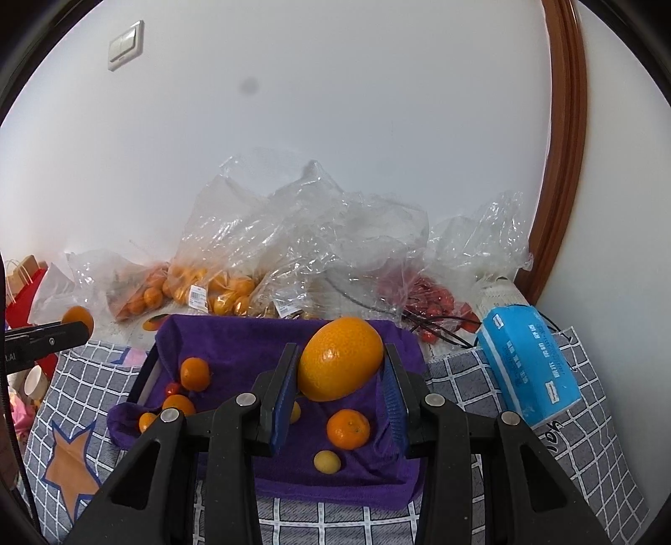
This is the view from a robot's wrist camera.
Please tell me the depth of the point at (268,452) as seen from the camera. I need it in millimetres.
63 mm.
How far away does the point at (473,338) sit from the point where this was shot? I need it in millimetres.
328 mm.
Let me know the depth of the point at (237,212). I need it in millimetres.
343 mm.
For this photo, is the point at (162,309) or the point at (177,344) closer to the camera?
The point at (177,344).
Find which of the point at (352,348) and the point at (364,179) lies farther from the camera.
The point at (364,179).
